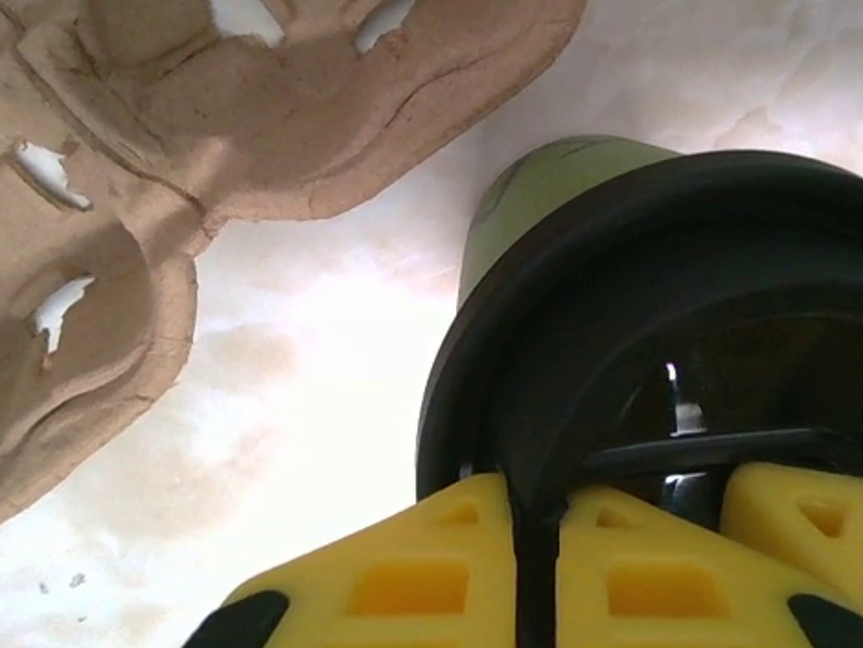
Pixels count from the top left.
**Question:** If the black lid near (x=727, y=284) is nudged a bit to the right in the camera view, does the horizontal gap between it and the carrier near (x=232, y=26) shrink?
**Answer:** No

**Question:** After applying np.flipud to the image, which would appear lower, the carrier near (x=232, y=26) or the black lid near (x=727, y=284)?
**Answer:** The carrier

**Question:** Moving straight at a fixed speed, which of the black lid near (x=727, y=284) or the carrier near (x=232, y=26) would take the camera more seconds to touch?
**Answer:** The carrier

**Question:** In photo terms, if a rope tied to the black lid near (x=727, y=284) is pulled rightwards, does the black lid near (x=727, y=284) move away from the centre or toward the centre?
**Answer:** Away from the centre

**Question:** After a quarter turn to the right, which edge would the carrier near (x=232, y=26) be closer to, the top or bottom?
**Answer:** Top

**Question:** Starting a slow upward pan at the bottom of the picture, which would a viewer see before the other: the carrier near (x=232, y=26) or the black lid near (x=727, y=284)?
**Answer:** The black lid

